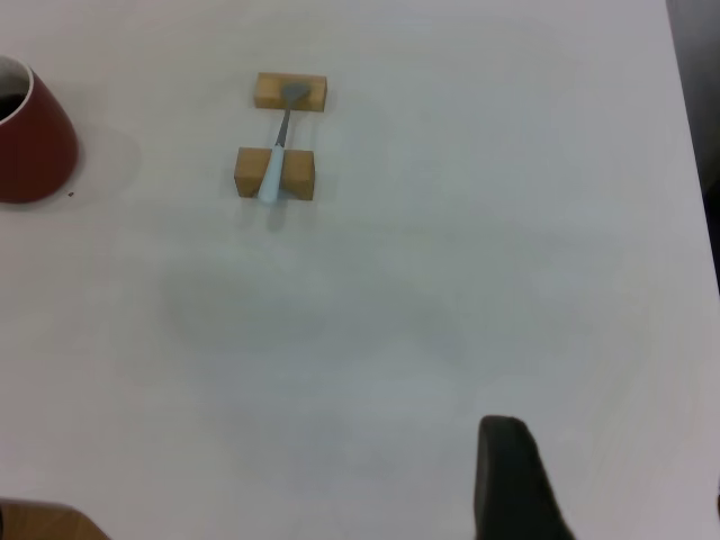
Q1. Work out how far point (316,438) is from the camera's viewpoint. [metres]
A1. 0.469 m

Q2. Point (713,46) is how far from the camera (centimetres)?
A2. 88.9 cm

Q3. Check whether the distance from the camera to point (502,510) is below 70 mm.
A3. No

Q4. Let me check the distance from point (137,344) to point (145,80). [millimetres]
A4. 264 mm

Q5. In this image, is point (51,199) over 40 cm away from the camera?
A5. Yes

